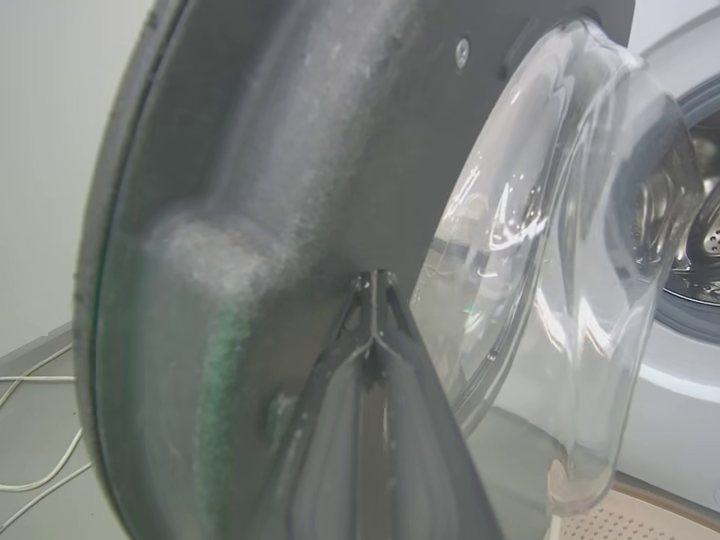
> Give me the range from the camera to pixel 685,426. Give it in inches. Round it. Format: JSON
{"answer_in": 20}
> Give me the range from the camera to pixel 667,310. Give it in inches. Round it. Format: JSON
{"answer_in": 18}
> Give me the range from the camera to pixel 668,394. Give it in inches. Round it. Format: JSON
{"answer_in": 19}
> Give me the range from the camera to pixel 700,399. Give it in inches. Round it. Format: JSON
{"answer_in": 19}
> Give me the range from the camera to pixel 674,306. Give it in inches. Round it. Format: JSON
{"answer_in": 18}
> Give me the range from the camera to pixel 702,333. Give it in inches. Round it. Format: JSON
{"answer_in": 18}
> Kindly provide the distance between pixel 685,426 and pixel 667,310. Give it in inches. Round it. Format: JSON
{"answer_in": 7}
